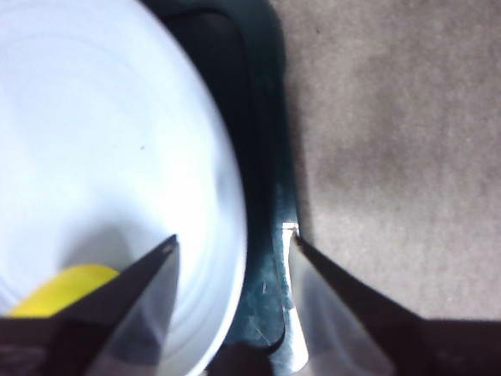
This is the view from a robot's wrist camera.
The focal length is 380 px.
Pretend the robot grabs the lemon at (x=56, y=295) and brings it to the tray at (x=252, y=137). Does the gripper carry it left or right in the frame? right
Which direction, right or left, gets the plate at (x=65, y=137) over to the tray at (x=252, y=137)? right
To place the lemon at (x=56, y=295) at the plate at (x=65, y=137), would a person move it down or up in the picture? up
robot gripper, reach the tray at (x=252, y=137): which vertical image direction? up
